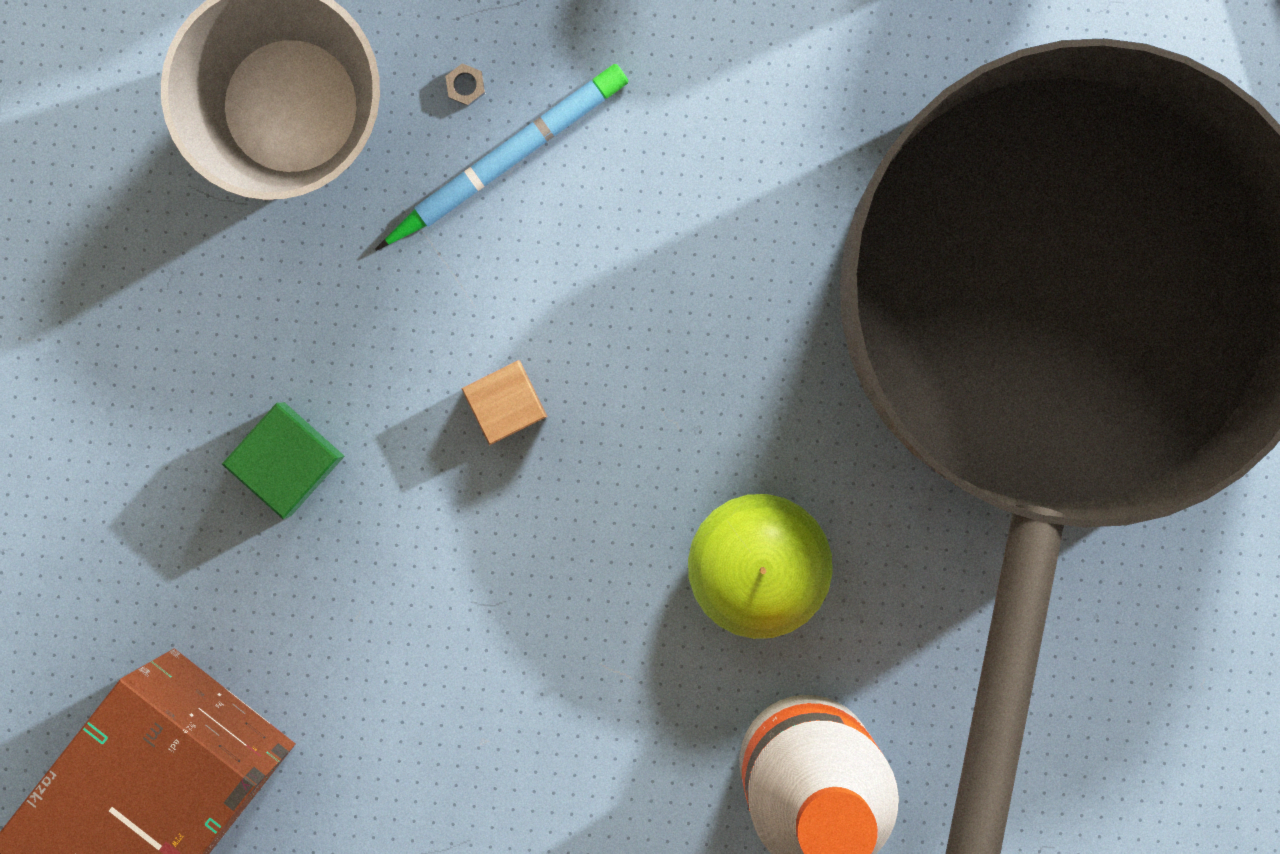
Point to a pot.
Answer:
(1069, 321)

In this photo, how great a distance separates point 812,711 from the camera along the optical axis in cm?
140.1

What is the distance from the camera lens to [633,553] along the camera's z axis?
58.16 inches

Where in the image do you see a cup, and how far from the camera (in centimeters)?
[270,94], 147.1 centimeters

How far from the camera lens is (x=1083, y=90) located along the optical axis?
147.1 cm

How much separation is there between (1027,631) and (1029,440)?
142mm

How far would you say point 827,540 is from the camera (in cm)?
144.4

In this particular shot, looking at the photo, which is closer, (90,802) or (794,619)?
(90,802)

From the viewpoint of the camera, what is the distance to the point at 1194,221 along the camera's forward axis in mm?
1471

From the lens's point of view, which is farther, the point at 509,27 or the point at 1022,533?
the point at 509,27

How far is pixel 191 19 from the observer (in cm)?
138.9

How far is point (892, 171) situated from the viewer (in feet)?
4.826

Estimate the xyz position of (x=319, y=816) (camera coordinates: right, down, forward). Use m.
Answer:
(-0.142, 0.173, 1.479)

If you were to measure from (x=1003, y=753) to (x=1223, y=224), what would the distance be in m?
0.278

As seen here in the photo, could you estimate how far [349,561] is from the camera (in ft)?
4.846

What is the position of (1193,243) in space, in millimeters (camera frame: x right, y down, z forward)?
(245, -81, 1471)

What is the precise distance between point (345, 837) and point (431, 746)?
0.183 ft

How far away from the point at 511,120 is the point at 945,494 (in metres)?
0.254
